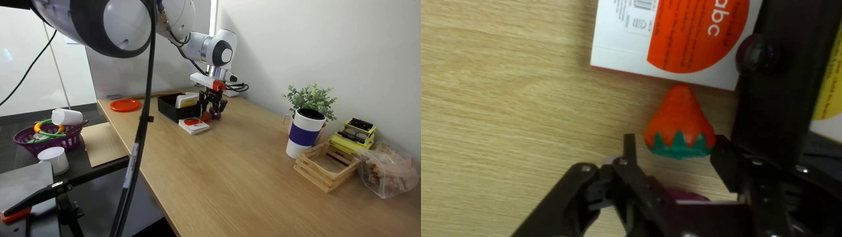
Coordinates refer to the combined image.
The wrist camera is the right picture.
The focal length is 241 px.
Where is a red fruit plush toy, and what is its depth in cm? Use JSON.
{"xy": [680, 112], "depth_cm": 15.2}
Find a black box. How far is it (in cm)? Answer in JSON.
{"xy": [769, 98], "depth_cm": 13.7}
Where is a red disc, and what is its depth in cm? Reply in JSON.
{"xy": [697, 36], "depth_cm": 15.4}
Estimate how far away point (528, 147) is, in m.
0.177
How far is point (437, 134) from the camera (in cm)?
17.0
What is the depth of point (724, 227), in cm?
8.4
